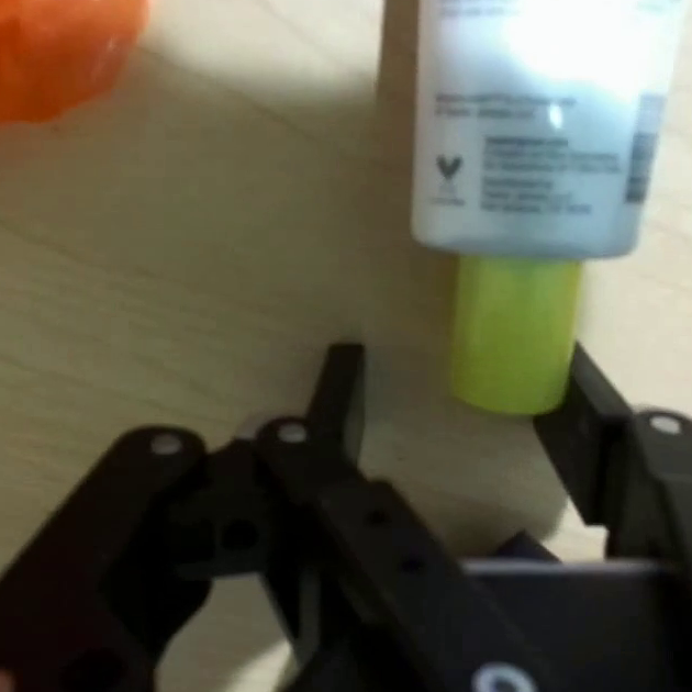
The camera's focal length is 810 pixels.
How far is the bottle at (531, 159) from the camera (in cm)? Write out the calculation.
Actual size: about 3.8 cm
Edge pixels: (414, 155), (651, 165)
Size in the image = sqrt((651 - 414)^2 + (165 - 155)^2) = 237 px
Depth = focal length * actual size / size in the image = 810 * 3.8 / 237 = 13.0 cm
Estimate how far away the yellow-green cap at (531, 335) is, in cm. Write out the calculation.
Actual size: about 2.1 cm
Edge pixels: (453, 330), (575, 339)
Size in the image = sqrt((575 - 453)^2 + (339 - 330)^2) = 122 px
Depth = focal length * actual size / size in the image = 810 * 2.1 / 122 = 13.9 cm
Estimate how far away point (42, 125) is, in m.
0.145
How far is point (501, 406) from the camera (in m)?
0.141
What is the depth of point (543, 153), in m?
0.125
